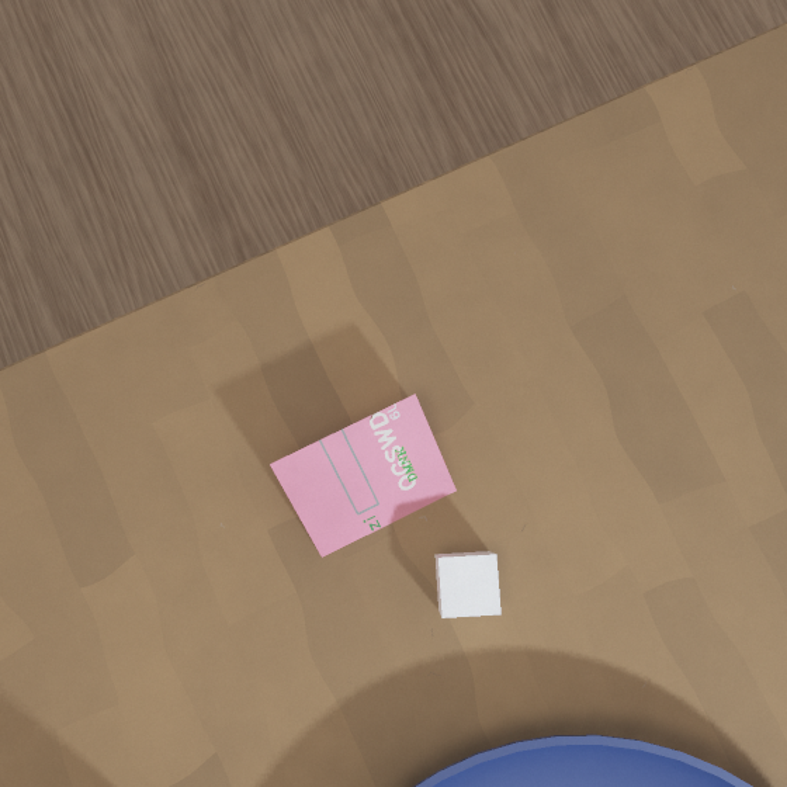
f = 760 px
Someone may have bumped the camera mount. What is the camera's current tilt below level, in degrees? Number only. 81
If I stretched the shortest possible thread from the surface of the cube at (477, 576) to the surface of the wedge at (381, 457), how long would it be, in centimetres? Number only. 2.3
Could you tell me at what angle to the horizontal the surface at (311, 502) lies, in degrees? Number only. 35
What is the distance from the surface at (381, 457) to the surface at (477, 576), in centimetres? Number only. 7.0
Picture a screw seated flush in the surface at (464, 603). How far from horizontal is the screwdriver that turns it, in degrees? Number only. 90
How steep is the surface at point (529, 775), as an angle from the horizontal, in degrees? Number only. 27
